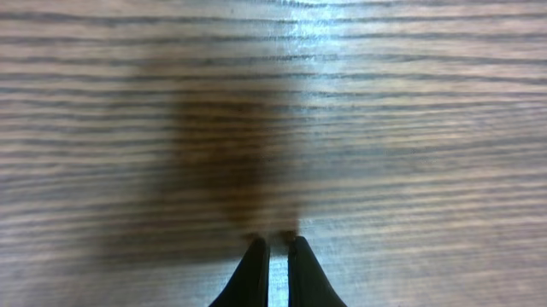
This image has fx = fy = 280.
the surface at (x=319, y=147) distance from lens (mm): 92
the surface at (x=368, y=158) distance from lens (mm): 94
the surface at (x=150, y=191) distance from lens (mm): 90
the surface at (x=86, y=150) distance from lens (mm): 85
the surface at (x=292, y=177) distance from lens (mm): 93
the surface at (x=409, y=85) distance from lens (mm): 90
